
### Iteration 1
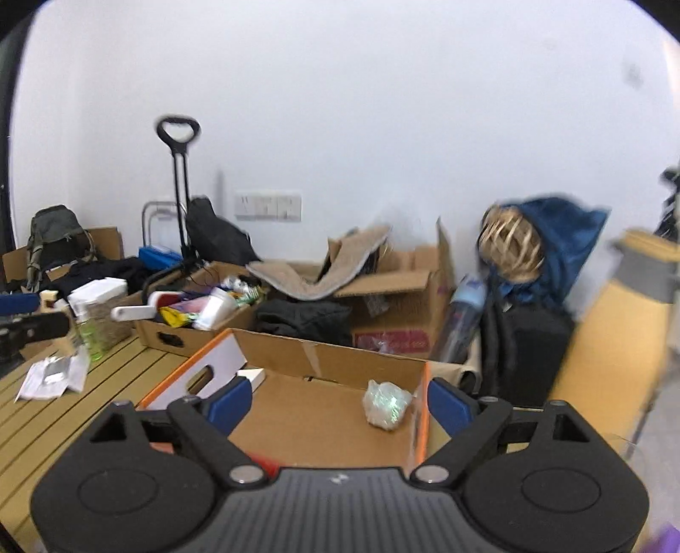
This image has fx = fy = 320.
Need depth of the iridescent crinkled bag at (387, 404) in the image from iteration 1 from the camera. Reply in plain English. Close to 38.0 cm.

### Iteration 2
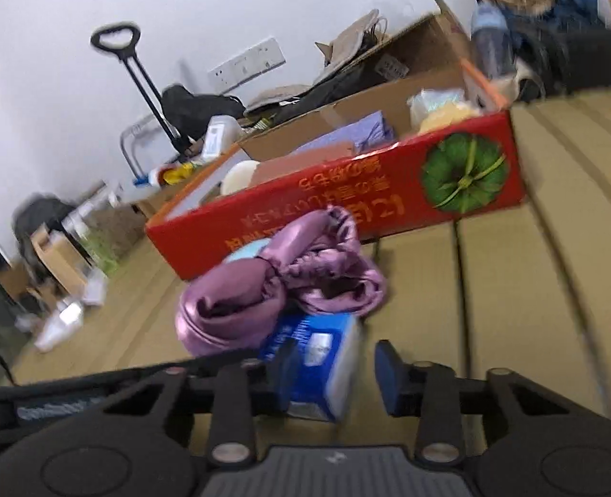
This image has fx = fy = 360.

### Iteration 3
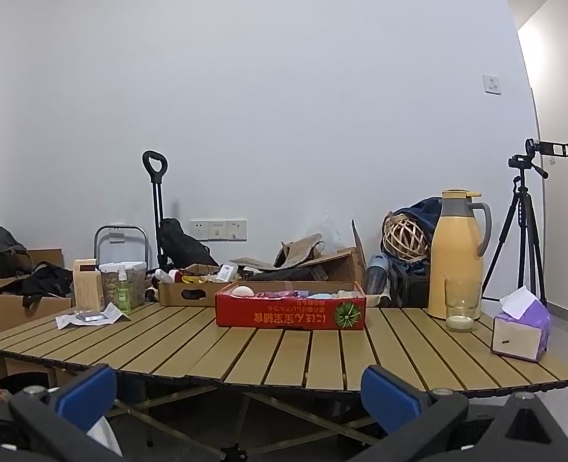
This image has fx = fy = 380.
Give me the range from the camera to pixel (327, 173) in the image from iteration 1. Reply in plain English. It's 93.1 cm away.
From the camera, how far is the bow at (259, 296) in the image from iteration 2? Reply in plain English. I'd say 17.8 cm.
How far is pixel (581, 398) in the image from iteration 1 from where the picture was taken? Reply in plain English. Maybe 27.6 cm.
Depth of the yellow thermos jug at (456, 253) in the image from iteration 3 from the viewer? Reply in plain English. Depth: 82.0 cm.
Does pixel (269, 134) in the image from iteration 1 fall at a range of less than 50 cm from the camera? no
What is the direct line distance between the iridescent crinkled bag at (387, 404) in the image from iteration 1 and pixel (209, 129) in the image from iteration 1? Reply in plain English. It comes to 110.4 cm.
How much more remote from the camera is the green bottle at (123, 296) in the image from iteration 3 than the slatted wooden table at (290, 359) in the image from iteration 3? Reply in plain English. Around 34.0 cm deeper.
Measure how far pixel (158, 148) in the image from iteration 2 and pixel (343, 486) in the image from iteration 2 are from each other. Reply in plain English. Roughly 137.3 cm in a straight line.
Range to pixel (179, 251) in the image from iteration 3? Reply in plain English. 139.5 cm from the camera.
